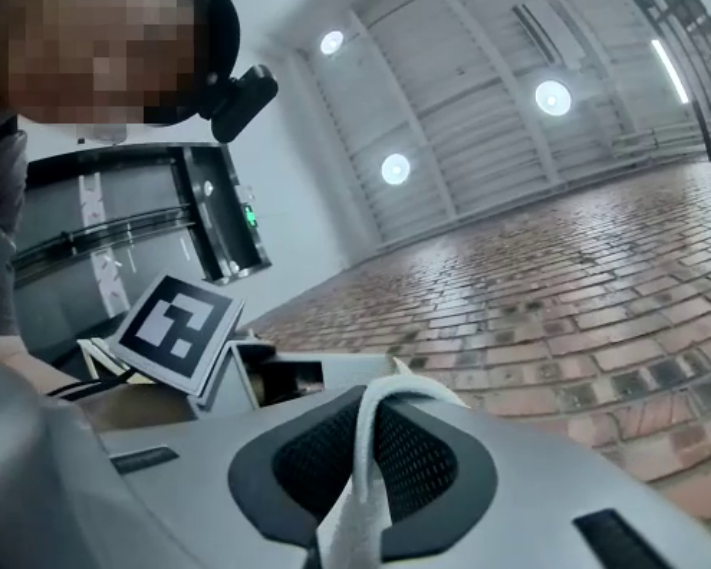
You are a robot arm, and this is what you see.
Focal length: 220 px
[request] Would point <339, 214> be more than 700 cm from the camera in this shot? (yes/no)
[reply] no
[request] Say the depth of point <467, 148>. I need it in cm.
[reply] ~326.8 cm
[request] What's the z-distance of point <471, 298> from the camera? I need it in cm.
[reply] ~66.6 cm
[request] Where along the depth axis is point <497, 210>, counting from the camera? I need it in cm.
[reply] ~322.4 cm
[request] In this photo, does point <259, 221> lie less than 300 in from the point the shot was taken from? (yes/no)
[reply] yes
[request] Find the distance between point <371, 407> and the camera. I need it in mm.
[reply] ~97 mm
